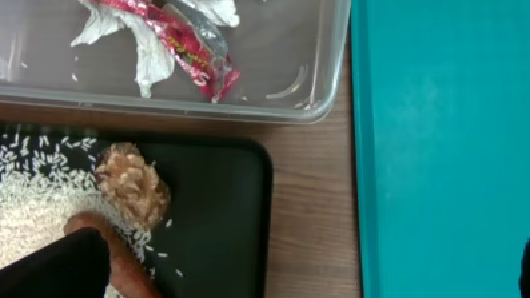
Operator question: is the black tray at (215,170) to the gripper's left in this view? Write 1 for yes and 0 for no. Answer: 1
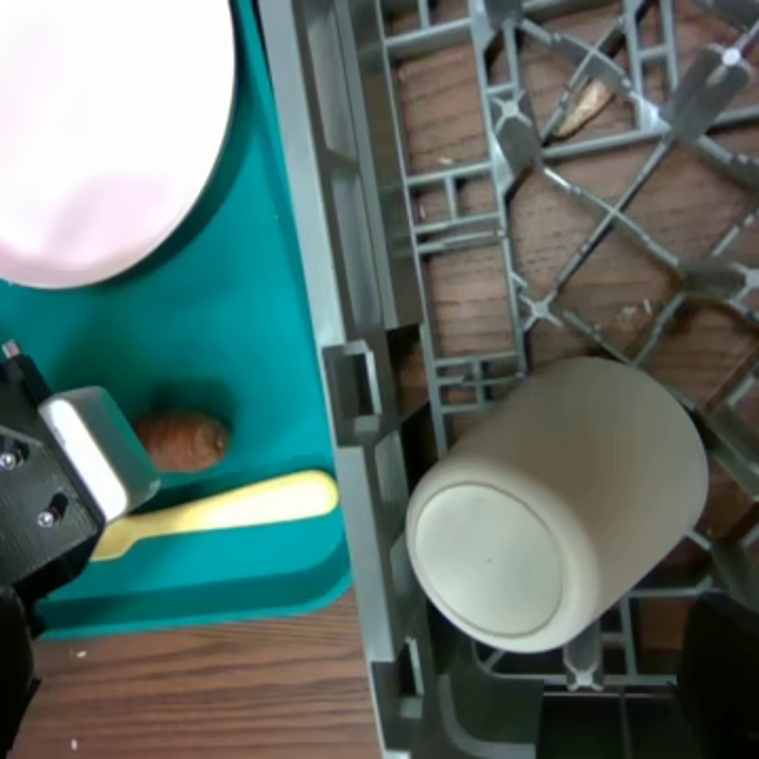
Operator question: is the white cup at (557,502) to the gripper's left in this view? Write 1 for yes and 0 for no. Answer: 0
